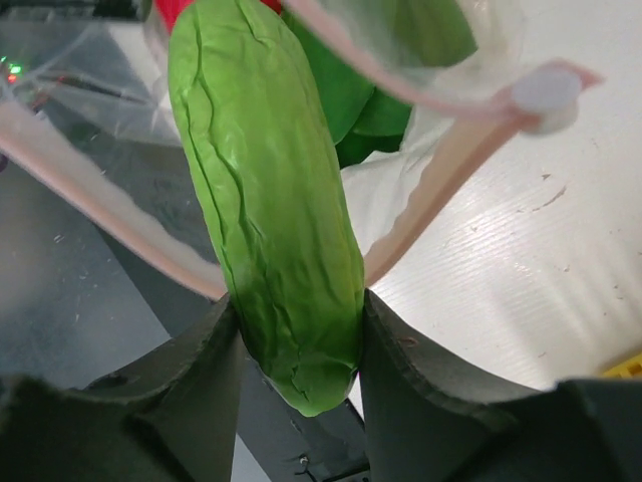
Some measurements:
the spot at pixel (257, 308)–the spot at pixel (250, 69) distance (millimeters): 63
sensor-to-spot at pixel (183, 373) distance (millimeters): 76
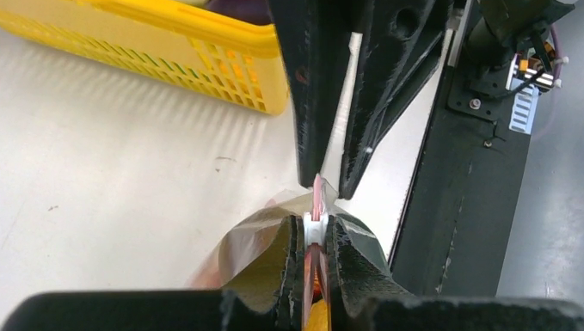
the spot at pixel (41, 186)–the spot at pixel (321, 99) distance (millimeters): 474
sensor-to-spot at pixel (274, 198) distance (millimeters): 451
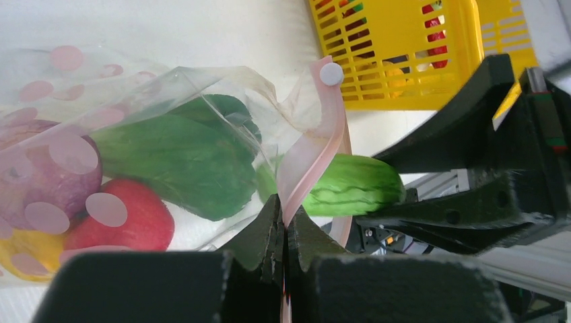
the spot at pixel (553, 188)–the spot at pixel (380, 42) distance (millimeters): 252
sensor-to-spot at pixel (474, 75) distance (millimeters): 159
